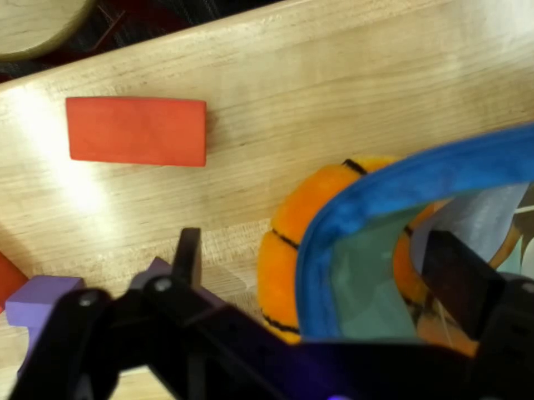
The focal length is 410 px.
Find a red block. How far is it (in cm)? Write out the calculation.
Pixel: (125, 129)
Opposite edges: (68, 128), (205, 133)
Size in the image = √((205 - 68)² + (133 - 128)²) = 137 px
Real size ≈ 7.8 cm
Depth = focal length · real size / size in the image = 410 · 7.8 / 137 = 23.3 cm
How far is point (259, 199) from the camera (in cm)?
27.4
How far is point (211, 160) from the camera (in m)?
0.268
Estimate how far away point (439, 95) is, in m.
0.246
